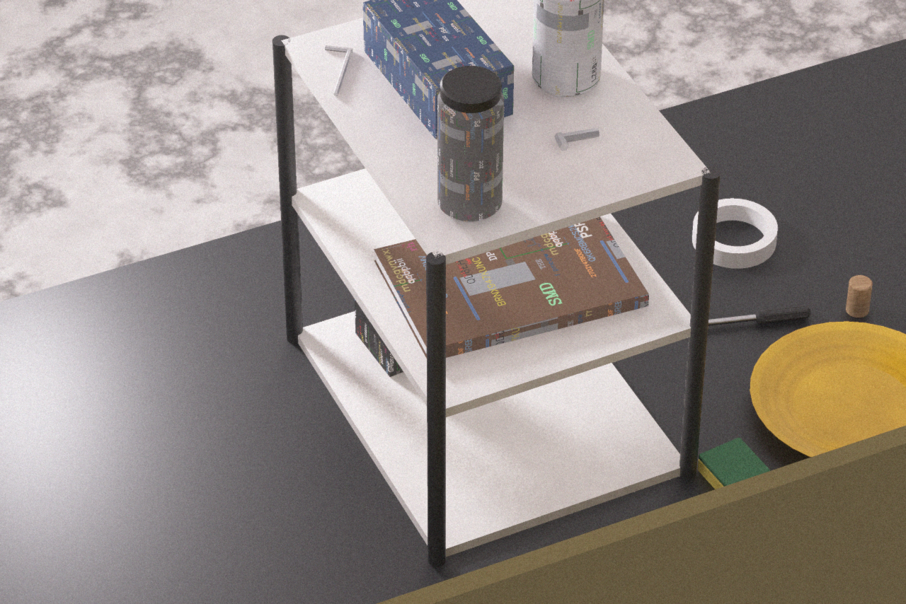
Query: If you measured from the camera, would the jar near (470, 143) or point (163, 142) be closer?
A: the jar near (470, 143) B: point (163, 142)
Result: A
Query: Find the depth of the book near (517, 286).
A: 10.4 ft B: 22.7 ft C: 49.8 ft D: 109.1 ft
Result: A
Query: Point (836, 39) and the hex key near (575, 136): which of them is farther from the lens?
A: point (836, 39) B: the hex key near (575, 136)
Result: A
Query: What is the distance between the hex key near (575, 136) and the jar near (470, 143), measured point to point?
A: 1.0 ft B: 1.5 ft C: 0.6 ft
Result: C
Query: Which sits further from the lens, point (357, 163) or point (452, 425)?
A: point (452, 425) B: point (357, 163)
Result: B
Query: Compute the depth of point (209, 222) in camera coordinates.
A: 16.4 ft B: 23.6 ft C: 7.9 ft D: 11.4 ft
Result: A
